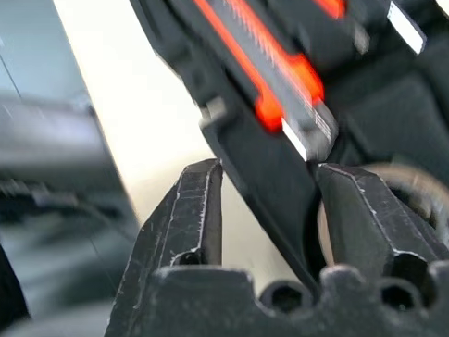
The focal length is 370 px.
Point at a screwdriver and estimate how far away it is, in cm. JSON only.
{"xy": [280, 82], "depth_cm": 14.8}
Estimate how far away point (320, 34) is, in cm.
15.3
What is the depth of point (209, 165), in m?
0.111
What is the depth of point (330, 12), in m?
0.157
